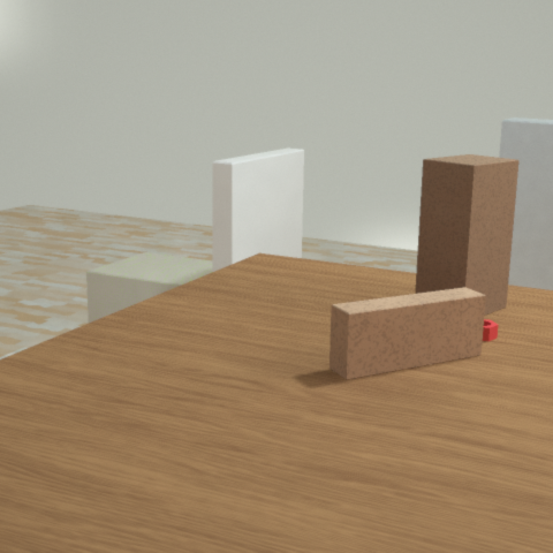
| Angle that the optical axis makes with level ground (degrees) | 14 degrees |
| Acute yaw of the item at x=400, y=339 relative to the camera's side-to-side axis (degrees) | 26 degrees |
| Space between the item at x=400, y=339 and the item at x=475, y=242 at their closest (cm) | 7 centimeters |
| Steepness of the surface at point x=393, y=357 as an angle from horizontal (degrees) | 90 degrees |
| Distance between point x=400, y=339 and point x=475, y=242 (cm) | 17 centimeters |
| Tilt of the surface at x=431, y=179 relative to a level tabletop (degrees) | 90 degrees |
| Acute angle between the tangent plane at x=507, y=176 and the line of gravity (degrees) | 0 degrees |
